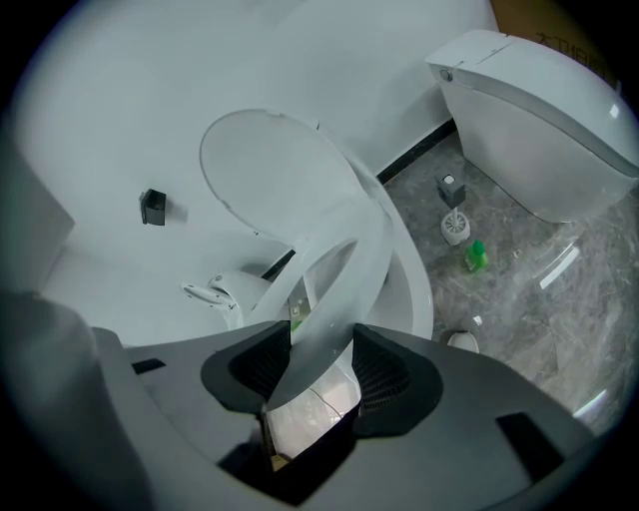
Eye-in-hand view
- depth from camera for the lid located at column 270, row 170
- 34.2cm.
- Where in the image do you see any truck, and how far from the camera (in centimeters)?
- I'd need a view that shows the truck, and this one doesn't.
